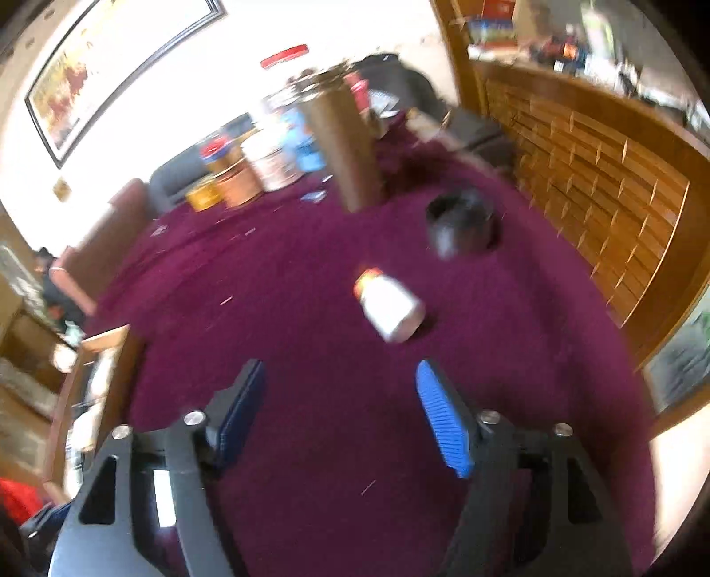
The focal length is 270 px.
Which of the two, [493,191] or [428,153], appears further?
[428,153]

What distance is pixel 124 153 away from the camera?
129.5 cm

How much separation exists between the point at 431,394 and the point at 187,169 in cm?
170.1

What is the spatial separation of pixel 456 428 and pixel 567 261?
0.639ft

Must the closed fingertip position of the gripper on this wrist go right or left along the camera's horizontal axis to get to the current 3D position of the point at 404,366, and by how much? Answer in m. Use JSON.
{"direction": "right", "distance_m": 0.044}

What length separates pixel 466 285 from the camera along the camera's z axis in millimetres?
209

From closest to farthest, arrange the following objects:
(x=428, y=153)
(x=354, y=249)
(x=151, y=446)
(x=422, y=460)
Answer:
(x=151, y=446) → (x=422, y=460) → (x=354, y=249) → (x=428, y=153)

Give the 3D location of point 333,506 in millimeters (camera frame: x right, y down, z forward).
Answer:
(-5, 135, 135)

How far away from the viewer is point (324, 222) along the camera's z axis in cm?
33.8

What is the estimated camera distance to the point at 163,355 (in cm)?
28.5

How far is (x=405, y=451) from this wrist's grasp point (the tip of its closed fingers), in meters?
0.076

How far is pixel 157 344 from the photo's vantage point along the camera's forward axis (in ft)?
1.000

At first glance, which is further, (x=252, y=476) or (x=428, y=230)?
(x=428, y=230)

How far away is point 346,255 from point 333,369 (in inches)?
4.91

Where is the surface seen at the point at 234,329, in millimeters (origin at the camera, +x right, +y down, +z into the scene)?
(-110, 38, 270)

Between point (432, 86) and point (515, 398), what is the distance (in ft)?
5.095

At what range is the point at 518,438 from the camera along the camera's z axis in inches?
2.58

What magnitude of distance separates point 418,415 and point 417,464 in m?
0.033

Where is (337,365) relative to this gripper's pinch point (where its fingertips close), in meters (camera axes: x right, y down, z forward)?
(-0.004, 0.019, 0.075)

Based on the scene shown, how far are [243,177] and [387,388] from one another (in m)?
0.425

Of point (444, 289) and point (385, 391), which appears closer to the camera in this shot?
point (385, 391)

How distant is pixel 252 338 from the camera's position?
253 mm

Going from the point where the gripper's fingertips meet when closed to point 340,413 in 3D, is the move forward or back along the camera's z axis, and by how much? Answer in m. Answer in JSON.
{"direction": "forward", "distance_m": 0.049}

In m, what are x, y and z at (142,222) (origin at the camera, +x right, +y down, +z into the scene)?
(-1.305, -0.464, 1.425)

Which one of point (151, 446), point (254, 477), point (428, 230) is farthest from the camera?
point (428, 230)

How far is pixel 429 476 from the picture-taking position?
131mm

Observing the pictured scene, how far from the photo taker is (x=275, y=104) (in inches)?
13.26
